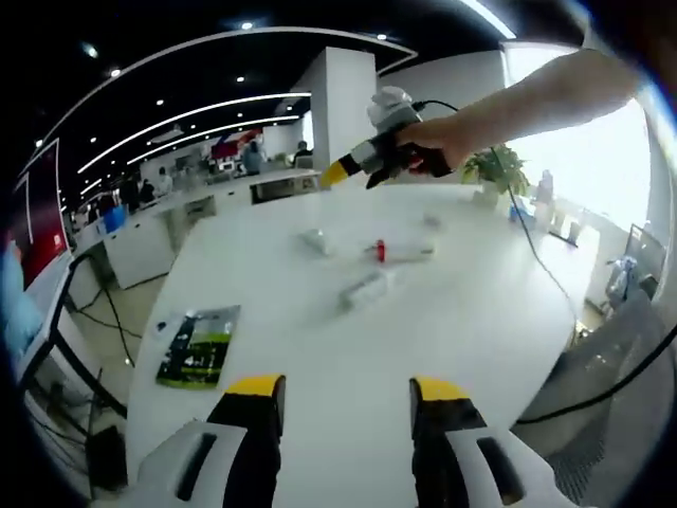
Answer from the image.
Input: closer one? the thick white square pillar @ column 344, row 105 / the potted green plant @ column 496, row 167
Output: the potted green plant
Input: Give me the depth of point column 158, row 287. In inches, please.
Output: 69.5 inches
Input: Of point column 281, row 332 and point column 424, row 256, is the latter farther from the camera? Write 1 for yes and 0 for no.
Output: 1
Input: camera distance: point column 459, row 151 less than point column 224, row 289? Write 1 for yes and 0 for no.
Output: 1
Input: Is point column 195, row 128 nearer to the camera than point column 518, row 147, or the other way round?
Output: point column 518, row 147
